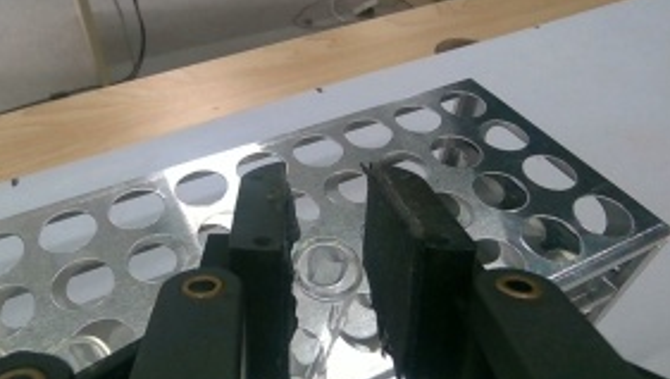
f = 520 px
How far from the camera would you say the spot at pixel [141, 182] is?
179 mm.
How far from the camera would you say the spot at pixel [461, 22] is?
479 mm.
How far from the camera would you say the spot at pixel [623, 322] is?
242 mm.
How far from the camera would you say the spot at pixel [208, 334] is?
62 mm.
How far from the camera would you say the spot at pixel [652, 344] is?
235 mm.
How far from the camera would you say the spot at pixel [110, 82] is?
1491 mm.
